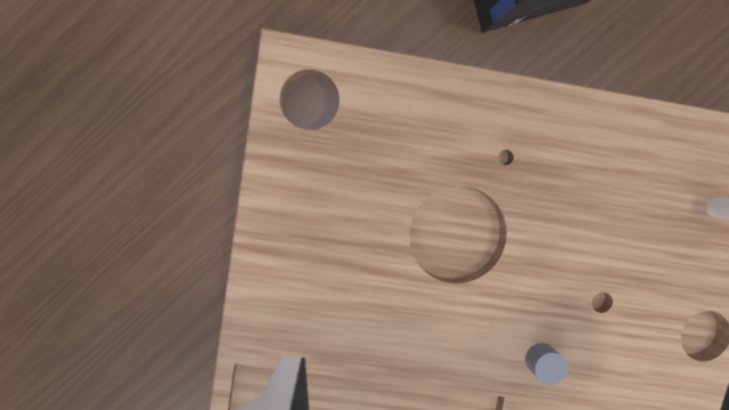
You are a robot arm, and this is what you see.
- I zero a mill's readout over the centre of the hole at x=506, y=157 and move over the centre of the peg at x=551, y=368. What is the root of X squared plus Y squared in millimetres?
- 71 millimeters
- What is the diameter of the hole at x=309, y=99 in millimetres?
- 19 millimeters
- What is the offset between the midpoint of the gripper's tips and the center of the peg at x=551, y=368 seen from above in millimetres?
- 29 millimeters
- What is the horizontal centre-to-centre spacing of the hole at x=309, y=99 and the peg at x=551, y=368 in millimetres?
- 118 millimeters
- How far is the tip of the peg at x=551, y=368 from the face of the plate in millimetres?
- 8 millimeters
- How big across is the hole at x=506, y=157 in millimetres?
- 5 millimeters
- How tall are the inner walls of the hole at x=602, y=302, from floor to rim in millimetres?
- 5 millimeters
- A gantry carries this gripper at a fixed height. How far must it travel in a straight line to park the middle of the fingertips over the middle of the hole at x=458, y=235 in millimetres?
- 33 millimeters
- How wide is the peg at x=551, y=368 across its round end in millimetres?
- 11 millimeters
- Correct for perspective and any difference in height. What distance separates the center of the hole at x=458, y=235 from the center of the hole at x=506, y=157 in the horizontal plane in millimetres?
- 30 millimeters
